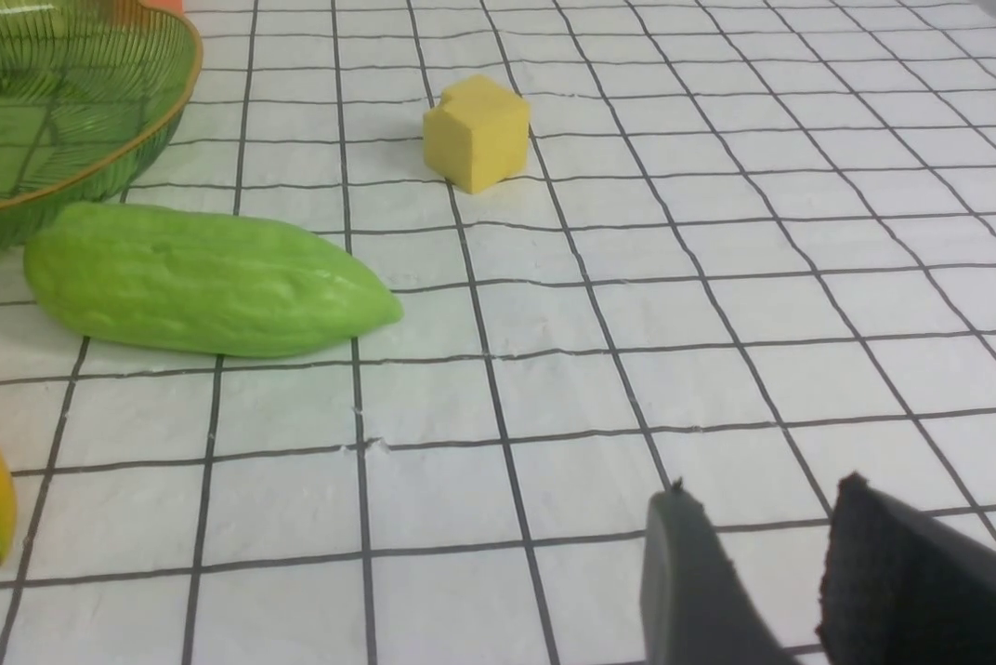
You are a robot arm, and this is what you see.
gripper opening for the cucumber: 4.8 cm
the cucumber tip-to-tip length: 13.1 cm
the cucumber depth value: 27.8 cm
